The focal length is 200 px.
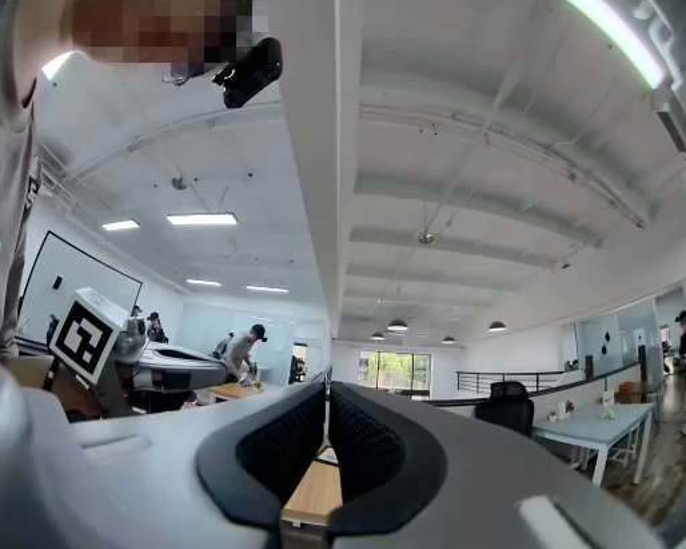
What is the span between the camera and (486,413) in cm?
114.6

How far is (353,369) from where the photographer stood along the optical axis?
18.928 feet

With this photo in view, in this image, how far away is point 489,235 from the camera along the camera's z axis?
3.744 meters

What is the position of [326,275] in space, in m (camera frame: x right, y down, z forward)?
(-0.186, 0.013, 2.259)

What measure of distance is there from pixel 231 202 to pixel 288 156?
1.570m

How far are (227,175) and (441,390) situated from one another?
7526 mm

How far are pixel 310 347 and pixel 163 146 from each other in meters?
5.665

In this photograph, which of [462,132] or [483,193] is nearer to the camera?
[462,132]

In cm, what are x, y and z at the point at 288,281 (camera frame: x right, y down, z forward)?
(-163.9, 19.2, 601.4)

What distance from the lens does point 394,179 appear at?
2792 mm

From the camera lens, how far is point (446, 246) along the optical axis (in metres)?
4.130

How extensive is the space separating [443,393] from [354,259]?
489.9 cm

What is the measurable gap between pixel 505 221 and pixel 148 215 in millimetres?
7568

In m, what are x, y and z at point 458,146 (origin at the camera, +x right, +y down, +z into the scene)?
(1.411, -1.575, 2.113)

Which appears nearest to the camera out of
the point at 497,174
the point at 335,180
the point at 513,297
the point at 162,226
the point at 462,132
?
the point at 335,180

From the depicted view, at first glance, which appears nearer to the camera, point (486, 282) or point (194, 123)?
point (194, 123)

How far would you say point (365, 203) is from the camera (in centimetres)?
343.9

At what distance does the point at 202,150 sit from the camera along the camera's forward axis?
2.356 m

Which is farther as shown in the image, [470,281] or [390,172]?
[470,281]

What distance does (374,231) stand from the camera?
4.223 metres

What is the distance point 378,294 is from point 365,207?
346.6 cm

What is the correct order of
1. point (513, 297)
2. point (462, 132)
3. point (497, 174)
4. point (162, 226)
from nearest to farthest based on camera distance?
point (462, 132) → point (497, 174) → point (162, 226) → point (513, 297)

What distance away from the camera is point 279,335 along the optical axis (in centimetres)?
560.2
